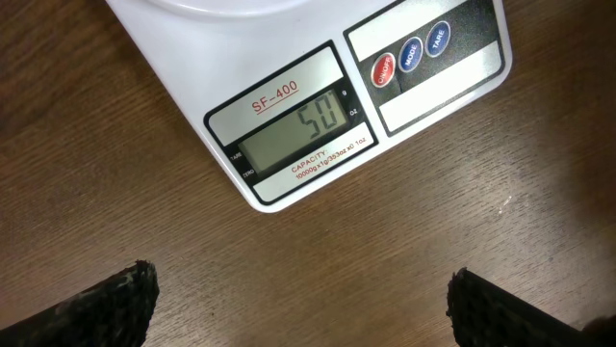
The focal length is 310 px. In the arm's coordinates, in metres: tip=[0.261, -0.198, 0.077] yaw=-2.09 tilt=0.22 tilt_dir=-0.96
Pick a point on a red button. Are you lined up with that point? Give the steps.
Red button: at (383, 67)
Spot straight below the gripper: (293, 203)
Error right in the image ≈ 0.042 m
Error up in the image ≈ 0.068 m
Image right, in the arm's axes = (cos(yaw), sin(yaw)) = (cos(-2.09), sin(-2.09)) = (-0.496, -0.868)
Image up, in the arm's axes = (-sin(yaw), cos(yaw)) = (0.868, -0.496)
Move = error right · image right + error up · image up = 0.042 · (-0.496, -0.868) + 0.068 · (0.868, -0.496) = (0.038, -0.070) m
Target = tip + move = (0.261, -0.198) + (0.038, -0.070) = (0.299, -0.268) m
Length of the move = √(0.038² + (-0.070)²) = 0.080 m
Lined up (within 0.02 m)? 0.080 ≥ 0.02, so no
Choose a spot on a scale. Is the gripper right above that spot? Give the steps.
Scale: at (306, 81)
Spot straight below the gripper: (293, 203)
Error right in the image ≈ 0.006 m
Error up in the image ≈ 0.061 m
Image right, in the arm's axes = (cos(yaw), sin(yaw)) = (cos(-2.09), sin(-2.09)) = (-0.496, -0.868)
Image up, in the arm's axes = (-sin(yaw), cos(yaw)) = (0.868, -0.496)
Move = error right · image right + error up · image up = 0.006 · (-0.496, -0.868) + 0.061 · (0.868, -0.496) = (0.050, -0.035) m
Target = tip + move = (0.261, -0.198) + (0.050, -0.035) = (0.311, -0.233) m
Length of the move = √(0.050² + (-0.035)²) = 0.061 m
Lined up (within 0.02 m)? 0.061 ≥ 0.02, so no
